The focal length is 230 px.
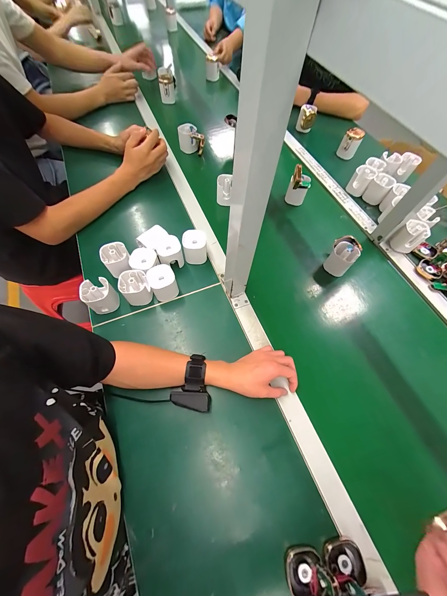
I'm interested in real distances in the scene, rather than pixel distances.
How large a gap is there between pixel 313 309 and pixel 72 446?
0.53 m

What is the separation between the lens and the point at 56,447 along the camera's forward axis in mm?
235

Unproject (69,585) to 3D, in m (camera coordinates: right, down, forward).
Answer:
(-0.142, 0.264, 0.208)

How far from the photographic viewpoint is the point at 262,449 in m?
0.40

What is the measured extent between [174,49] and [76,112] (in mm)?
755

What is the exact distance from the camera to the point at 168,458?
0.39 m

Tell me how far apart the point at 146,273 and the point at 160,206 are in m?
0.33

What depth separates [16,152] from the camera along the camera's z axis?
591mm

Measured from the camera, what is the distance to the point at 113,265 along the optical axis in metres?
0.50

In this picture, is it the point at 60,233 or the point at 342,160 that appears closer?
the point at 60,233

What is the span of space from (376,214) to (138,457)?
33.37 inches

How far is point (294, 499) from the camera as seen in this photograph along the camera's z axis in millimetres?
369

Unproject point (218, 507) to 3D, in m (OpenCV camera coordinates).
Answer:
(-0.008, 0.333, 0.360)

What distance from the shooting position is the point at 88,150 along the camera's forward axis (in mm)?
762

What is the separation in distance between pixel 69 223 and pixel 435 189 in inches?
33.34

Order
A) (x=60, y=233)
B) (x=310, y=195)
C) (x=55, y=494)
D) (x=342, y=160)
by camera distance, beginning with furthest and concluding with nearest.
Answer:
(x=342, y=160) → (x=310, y=195) → (x=60, y=233) → (x=55, y=494)

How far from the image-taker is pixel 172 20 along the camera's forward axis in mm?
1119

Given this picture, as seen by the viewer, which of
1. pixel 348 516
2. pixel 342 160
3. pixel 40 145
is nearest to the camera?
pixel 348 516

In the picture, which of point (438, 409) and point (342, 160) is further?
point (342, 160)

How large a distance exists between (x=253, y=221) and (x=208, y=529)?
1.536 ft

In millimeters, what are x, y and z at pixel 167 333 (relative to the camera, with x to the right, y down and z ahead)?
(-120, 76, 487)

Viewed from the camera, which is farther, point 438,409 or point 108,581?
point 438,409

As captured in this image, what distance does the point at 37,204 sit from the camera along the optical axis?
52.8 cm
